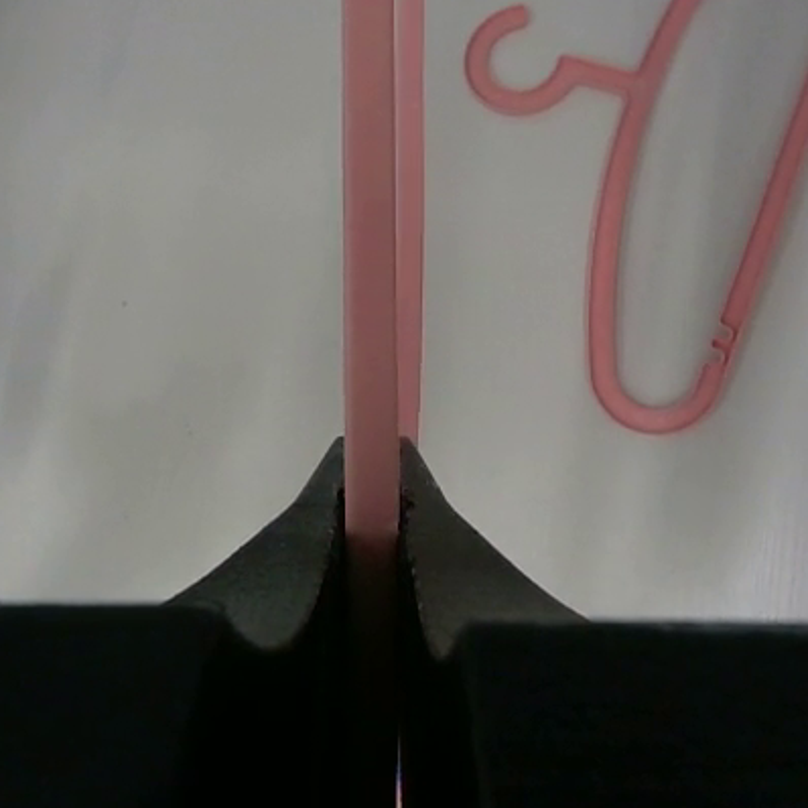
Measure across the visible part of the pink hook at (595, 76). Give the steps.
Real span ≈ 22.9 cm
Opposite edges: (475, 33), (805, 151)
Span in the image = √((805 - 475)² + (151 - 33)²) = 350 px
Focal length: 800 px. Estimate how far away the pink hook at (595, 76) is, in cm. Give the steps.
Depth = focal length × real span / span in the image = 800 × 22.9 / 350 = 52.3 cm
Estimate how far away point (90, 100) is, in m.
0.62
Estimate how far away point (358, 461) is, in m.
0.11
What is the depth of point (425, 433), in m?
0.51
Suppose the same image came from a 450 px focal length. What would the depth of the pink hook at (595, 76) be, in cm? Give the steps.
Depth = focal length × real span / span in the image = 450 × 22.9 / 350 = 29.4 cm
